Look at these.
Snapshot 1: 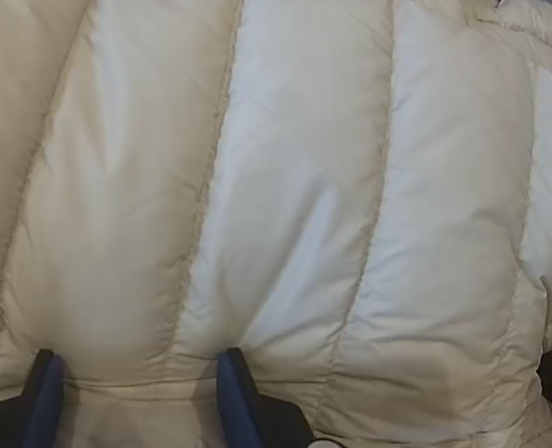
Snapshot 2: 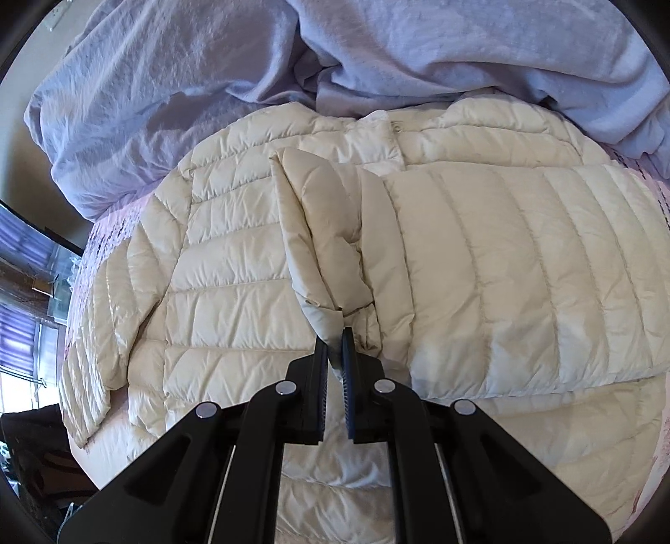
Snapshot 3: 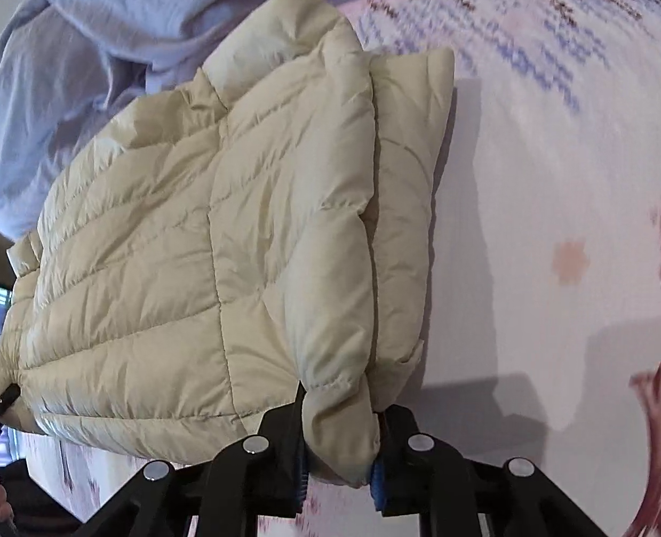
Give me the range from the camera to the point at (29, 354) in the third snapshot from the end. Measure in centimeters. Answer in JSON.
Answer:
{"value_cm": 9.7}
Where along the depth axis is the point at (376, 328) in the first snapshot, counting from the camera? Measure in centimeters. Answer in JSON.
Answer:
{"value_cm": 11.9}
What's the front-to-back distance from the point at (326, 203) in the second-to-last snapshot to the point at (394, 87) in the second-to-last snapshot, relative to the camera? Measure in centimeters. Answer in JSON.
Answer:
{"value_cm": 9.7}
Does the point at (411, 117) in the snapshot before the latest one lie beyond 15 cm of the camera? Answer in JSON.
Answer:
{"value": true}
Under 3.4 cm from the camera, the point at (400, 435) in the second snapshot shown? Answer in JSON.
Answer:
{"value": false}
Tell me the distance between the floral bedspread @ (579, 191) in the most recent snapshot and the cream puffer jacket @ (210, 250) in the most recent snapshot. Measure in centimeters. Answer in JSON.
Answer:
{"value_cm": 17.6}
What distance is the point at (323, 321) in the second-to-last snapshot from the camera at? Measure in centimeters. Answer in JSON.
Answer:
{"value_cm": 10.7}
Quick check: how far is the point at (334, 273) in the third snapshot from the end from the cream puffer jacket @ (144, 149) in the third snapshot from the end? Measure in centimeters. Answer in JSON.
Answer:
{"value_cm": 5.5}
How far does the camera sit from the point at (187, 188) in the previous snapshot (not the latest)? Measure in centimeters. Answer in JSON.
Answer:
{"value_cm": 22.0}
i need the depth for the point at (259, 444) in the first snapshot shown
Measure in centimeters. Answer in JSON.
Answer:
{"value_cm": 8.4}
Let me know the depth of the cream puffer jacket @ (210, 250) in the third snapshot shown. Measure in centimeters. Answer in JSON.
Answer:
{"value_cm": 15.2}
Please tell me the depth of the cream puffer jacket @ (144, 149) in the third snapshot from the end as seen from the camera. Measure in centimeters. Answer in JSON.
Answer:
{"value_cm": 10.7}
